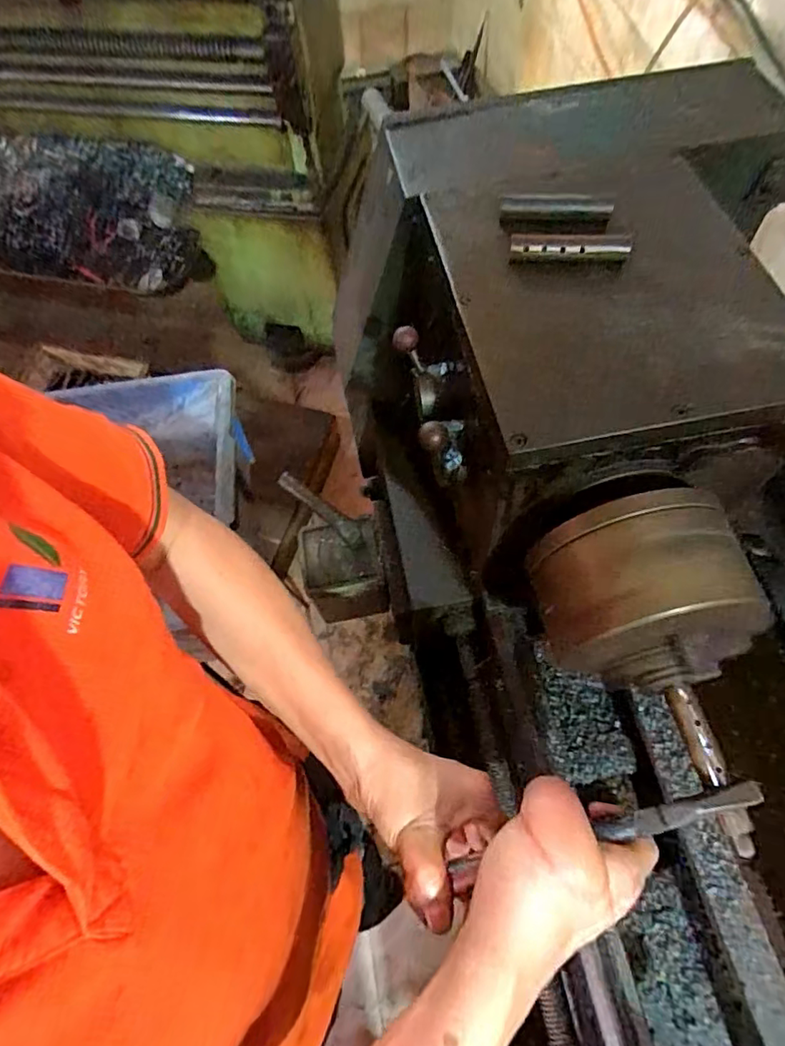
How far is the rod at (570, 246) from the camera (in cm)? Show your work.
Endpoints: (509, 248), (631, 249)
True size ≈ 8.0 cm
Size in pixels = √((631 - 509)² + (249 - 248)²) = 122 px
Focal length ≈ 560 px
Depth = focal length × true size / size in pixels = 560 × 8.0 / 122 = 36.7 cm
